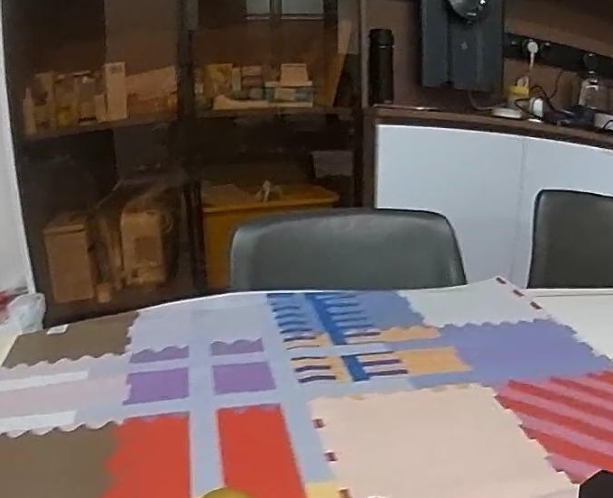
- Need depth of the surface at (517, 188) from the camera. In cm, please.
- 133.5 cm
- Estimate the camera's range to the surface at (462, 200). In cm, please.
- 131.9 cm
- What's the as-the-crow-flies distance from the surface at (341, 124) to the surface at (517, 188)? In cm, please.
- 46.9 cm
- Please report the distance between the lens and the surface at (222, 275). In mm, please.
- 1364 mm
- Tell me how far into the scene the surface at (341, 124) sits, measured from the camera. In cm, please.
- 142.8 cm
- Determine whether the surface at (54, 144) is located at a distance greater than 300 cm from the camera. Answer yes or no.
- no
